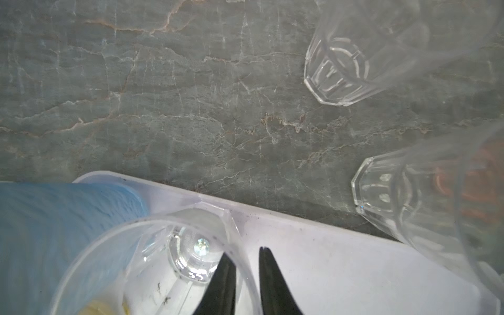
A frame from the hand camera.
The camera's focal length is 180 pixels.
Input: The tray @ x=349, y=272, left or right of the fingertips, and how much?
Output: right: 9.1cm
Input: How far ahead, along the approach direction, is the tray from the gripper fingers?
Output: 3.7cm
Input: To aim straight at the tray, how far up or down in the end effector's frame should the gripper travel?
Output: down: 7.0cm
